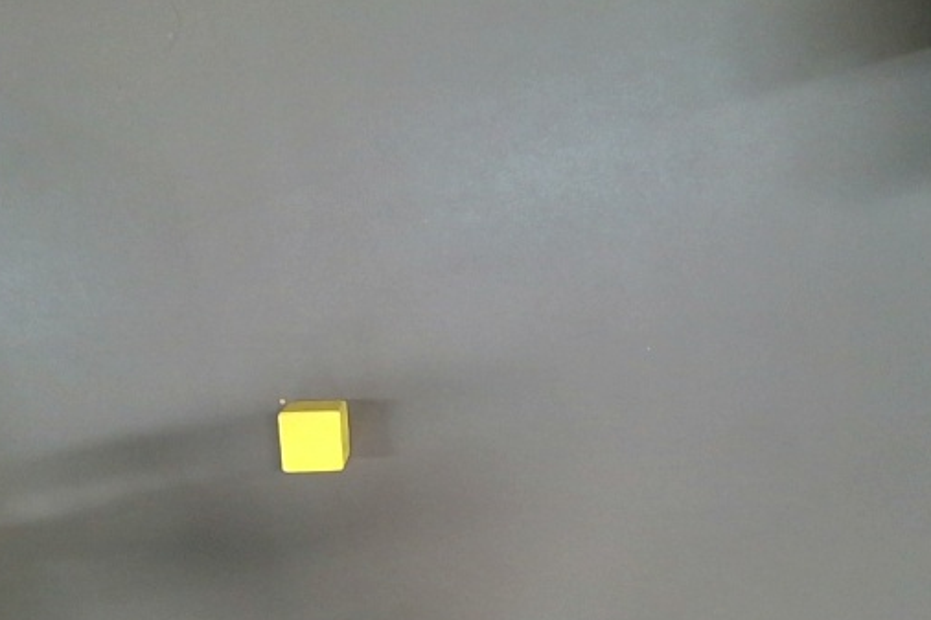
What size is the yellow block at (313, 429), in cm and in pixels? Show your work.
Physical size ~ 5.5 cm
Endpoints: (313, 401), (313, 471)
Size in pixels = 471 - 401 = 70 px
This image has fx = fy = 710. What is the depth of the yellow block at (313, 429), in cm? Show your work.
Depth = focal length * physical size / size in pixels = 710 * 5.5 / 70 = 55.8 cm
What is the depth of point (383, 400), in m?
0.605
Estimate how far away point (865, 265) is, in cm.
57.7
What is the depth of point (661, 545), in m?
0.627
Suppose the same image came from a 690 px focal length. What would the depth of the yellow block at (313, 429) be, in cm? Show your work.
Depth = focal length * physical size / size in pixels = 690 * 5.5 / 70 = 54.2 cm
